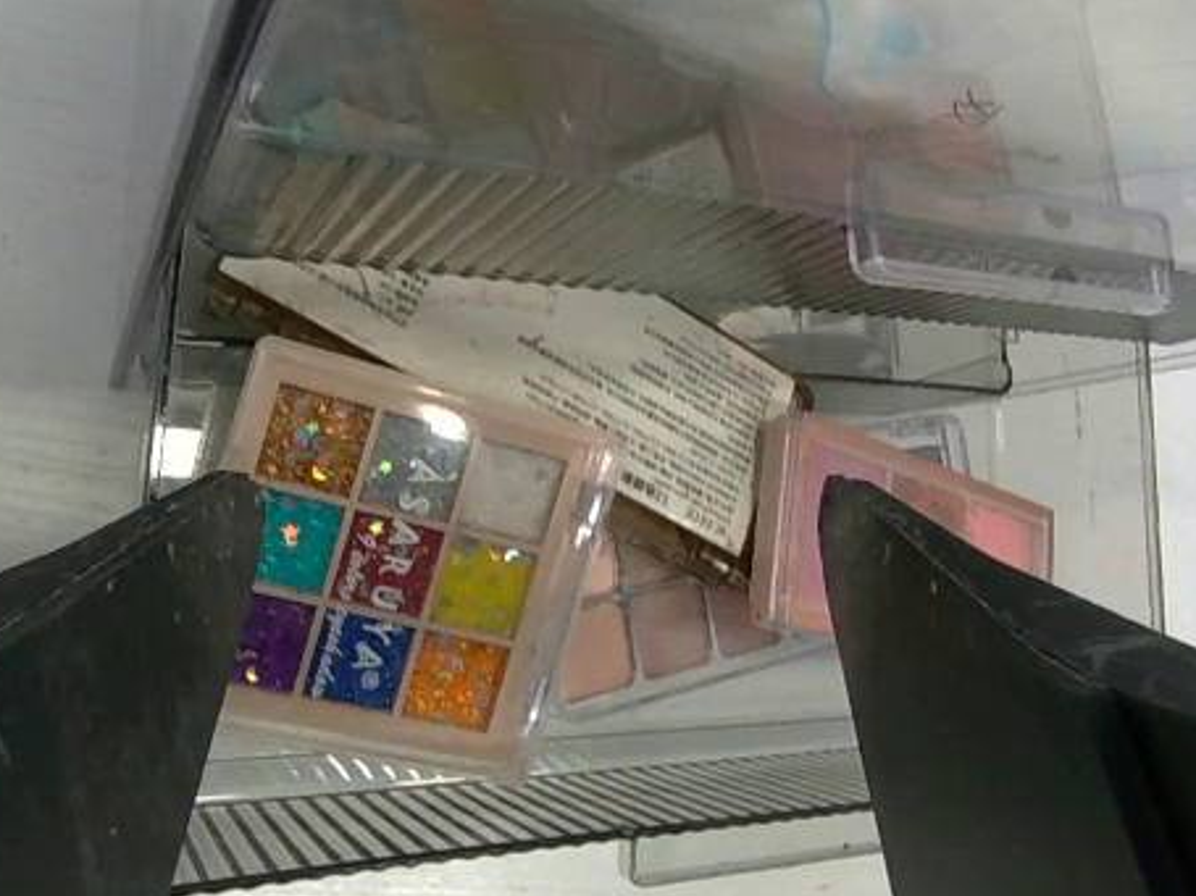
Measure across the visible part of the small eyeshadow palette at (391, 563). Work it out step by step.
Actual span ≈ 6.9 cm
Edge pixels: (338, 746), (441, 393)
Span in the image = √((441 - 338)² + (746 - 393)²) = 368 px
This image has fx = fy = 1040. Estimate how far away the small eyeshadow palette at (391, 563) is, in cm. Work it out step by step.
Distance from the camera = focal length × actual span / span in the image = 1040 × 6.9 / 368 = 19.5 cm
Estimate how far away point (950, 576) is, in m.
0.102
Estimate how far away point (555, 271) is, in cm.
18.1
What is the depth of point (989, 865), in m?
0.090
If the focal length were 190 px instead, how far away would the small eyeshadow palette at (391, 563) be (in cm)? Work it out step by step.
Distance from the camera = focal length × actual span / span in the image = 190 × 6.9 / 368 = 3.6 cm
